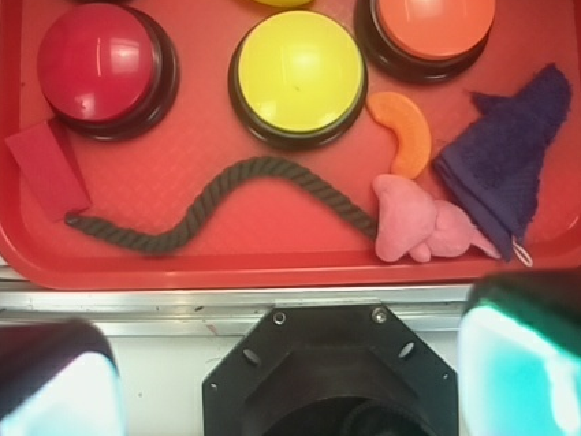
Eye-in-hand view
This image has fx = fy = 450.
In this picture, how far from the camera is the red tray near (289, 248)?
Answer:
293 mm
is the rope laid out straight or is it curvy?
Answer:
it's curvy, lying in a loose s-shaped wave.
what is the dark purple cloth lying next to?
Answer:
it's lying right next to the pink toy, on its right side.
Check whether the distance from the camera to the surface at (528, 249) exceeds 600 mm.
Answer:
no
Can you measure the pink plush toy near (417, 224) to the surface at (375, 159)?
Answer:
55 mm
Determine the distance from the ragged dark purple cloth near (506, 159) to the red tray near (289, 248).
Answer:
146 mm
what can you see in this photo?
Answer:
there's a red tray holding round buttons with black bases, a dark rope, a pink soft-looking toy, a dark purple cloth, a curved orange piece and a flat red piece.
